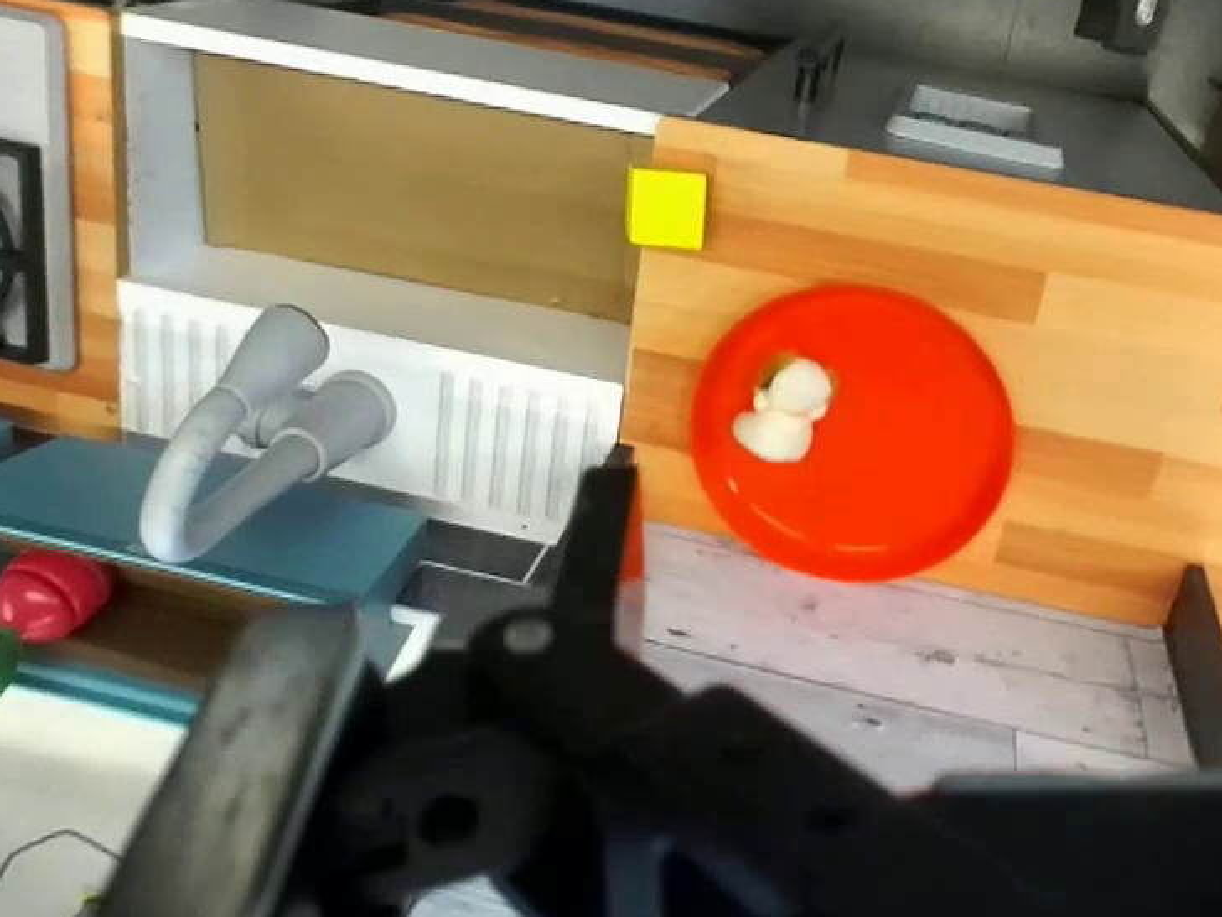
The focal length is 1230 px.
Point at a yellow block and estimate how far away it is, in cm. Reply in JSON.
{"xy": [666, 207], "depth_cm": 66.4}
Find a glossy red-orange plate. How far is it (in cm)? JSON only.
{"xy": [914, 438], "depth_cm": 70.4}
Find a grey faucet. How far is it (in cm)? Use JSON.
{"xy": [200, 451], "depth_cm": 59.6}
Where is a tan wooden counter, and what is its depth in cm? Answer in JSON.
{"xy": [1142, 351], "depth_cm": 66.7}
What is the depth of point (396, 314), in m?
0.815
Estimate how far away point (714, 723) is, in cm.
9.4
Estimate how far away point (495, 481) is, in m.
0.802
